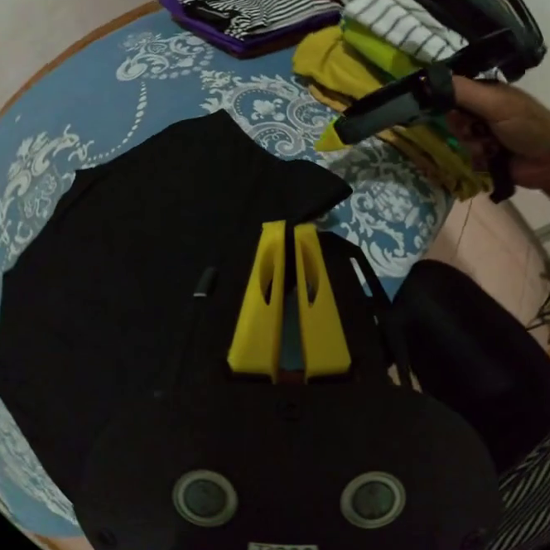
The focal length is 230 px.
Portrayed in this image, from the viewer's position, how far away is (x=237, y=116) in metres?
0.326

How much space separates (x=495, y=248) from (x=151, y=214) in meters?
1.665

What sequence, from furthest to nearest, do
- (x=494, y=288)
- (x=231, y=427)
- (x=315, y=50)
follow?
1. (x=494, y=288)
2. (x=315, y=50)
3. (x=231, y=427)

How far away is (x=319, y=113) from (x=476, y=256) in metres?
1.248

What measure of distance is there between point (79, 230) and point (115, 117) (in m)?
0.233

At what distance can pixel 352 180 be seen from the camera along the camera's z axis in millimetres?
316

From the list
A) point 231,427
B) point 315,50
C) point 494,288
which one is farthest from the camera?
point 494,288

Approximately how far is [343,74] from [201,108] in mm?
251

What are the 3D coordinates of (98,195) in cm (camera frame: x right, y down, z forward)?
(-26.9, -10.7, 28.3)

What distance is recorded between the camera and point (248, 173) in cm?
30.1

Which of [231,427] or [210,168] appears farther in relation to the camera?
[210,168]

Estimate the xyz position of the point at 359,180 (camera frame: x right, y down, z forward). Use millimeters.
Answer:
(127, -140, 318)

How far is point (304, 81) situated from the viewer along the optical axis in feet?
1.137

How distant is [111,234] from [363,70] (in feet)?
1.514

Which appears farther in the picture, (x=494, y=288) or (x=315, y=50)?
(x=494, y=288)

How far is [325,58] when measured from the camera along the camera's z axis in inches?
11.01

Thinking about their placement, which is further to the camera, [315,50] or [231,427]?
[315,50]

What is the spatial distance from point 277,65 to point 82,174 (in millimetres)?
425

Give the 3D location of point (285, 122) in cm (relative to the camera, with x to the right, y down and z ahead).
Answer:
(1.5, -24.8, 32.9)

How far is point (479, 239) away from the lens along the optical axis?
3.320ft

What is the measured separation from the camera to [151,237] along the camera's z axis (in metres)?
0.281

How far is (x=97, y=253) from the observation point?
0.271 m

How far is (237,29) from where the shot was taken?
0.299 m
